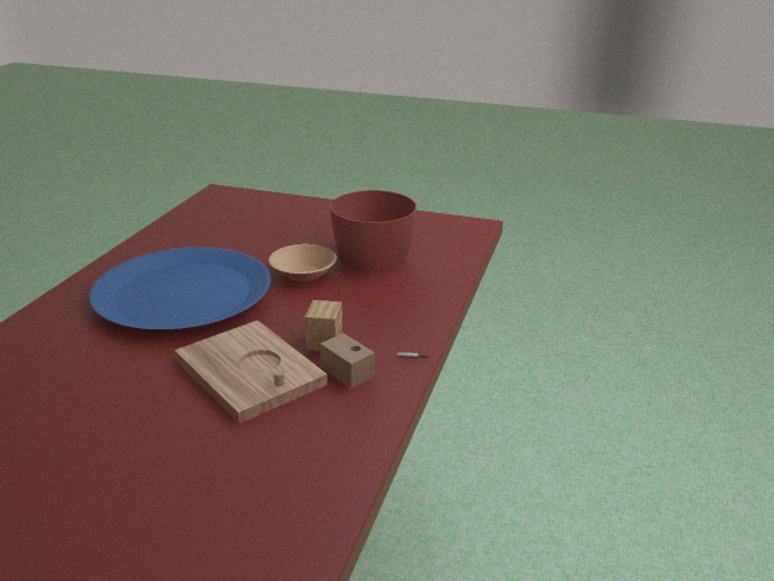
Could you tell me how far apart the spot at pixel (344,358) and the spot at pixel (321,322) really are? ~8 centimetres
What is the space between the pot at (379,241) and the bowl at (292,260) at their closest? ~1 centimetre
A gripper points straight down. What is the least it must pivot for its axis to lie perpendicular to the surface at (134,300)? ~0 degrees
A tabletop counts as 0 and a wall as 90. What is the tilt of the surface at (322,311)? ~1 degree
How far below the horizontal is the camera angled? ~28 degrees
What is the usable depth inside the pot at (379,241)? ~9 centimetres
